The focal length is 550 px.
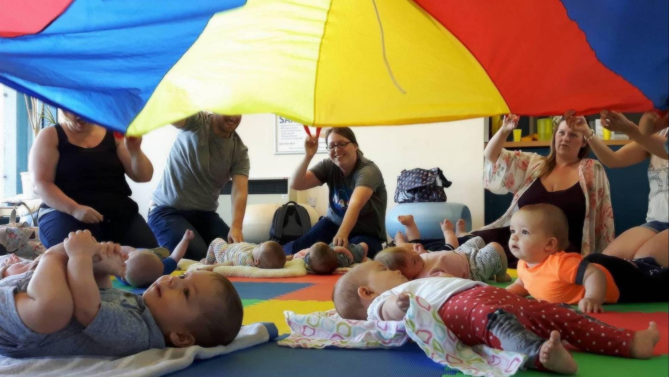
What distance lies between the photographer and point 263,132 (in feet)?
17.1

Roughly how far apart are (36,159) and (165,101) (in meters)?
0.83

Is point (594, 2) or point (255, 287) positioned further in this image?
point (255, 287)

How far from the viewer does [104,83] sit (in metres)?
1.42

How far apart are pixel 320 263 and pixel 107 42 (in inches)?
57.0

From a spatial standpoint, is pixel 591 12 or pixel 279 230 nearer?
pixel 591 12

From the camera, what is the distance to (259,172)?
205 inches

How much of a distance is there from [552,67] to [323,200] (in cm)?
382

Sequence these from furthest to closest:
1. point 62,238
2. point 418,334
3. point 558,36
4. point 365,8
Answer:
point 62,238 → point 365,8 → point 558,36 → point 418,334

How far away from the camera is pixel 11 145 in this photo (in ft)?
15.1

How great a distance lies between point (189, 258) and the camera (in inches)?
113

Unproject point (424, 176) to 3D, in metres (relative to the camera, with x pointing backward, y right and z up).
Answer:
(-4.00, 0.66, 0.09)

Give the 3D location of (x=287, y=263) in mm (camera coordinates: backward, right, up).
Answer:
(-2762, -234, -377)

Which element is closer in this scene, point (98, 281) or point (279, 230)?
point (98, 281)

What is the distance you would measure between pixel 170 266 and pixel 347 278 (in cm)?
121

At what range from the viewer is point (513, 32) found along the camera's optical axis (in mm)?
1313

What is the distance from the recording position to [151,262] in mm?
2127

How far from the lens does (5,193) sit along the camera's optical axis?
4.58 meters

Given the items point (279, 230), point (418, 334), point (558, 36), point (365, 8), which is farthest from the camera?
point (279, 230)

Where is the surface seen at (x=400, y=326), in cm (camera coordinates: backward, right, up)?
(-111, 13, -28)

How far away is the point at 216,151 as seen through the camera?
8.86 feet

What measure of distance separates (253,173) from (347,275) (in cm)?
401

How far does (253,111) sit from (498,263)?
1189 mm
